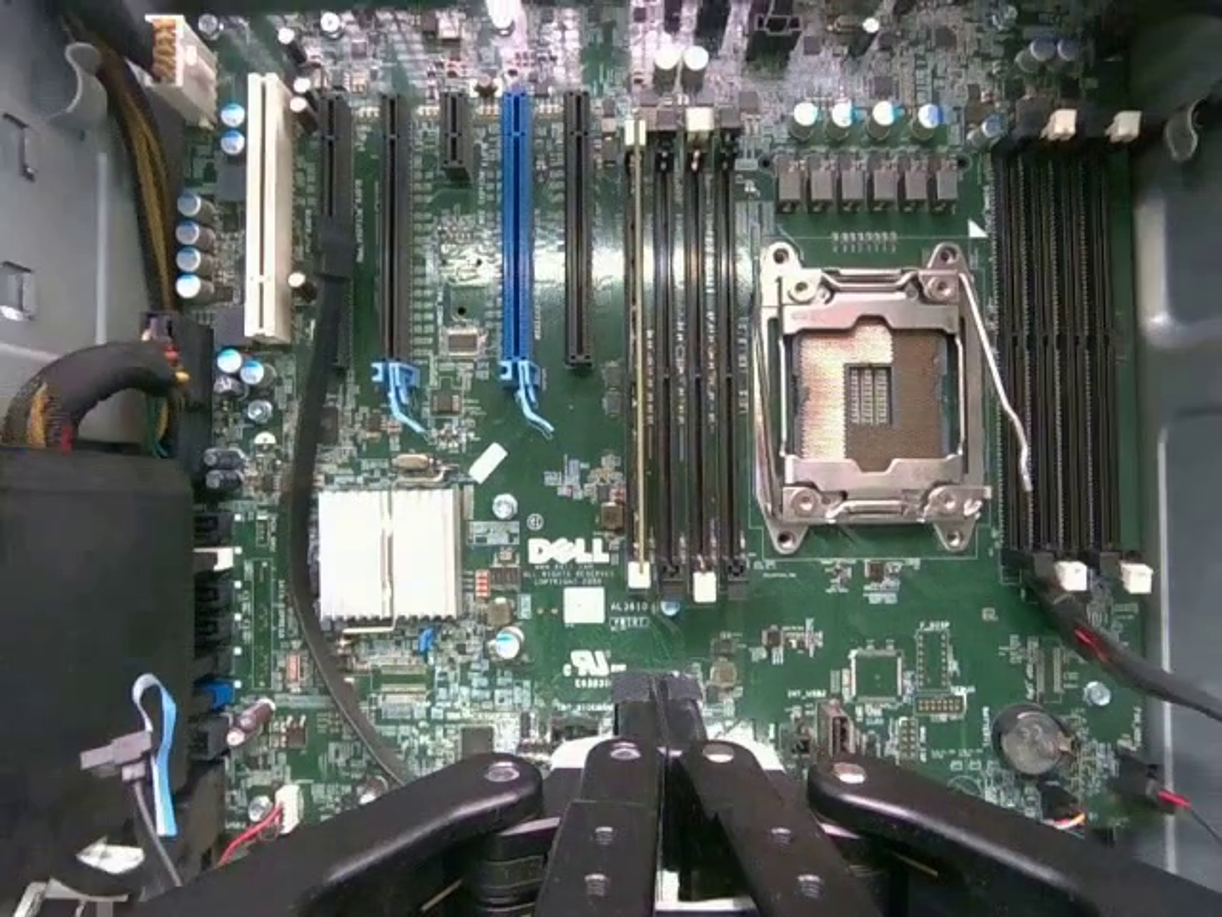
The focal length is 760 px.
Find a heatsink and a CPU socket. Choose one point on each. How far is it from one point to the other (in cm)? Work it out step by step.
Heatsink: pixel (388, 543), depth: about 24.2 cm
CPU socket: pixel (867, 381), depth: about 24.8 cm
Gap in the image plane: about 16.5 cm
Depth gap = 24.8 - 24.2 = 0.6 cm
Distance = sqrt(gap in the image plane^2 + depth gap^2) = sqrt(16.5^2 + 0.6^2) = 16.5 cm
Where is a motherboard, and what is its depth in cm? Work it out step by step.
Pixel: (732, 373)
Edges: (214, 414), (1135, 414)
Apparent span = 1135 - 214 = 921 px
True span: about 30.8 cm
Distance from the camera = focal length * true span / apparent span = 760 * 30.8 / 921 = 25.4 cm
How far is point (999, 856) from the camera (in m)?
0.084
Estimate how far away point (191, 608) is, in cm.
22.4
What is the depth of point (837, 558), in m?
0.248
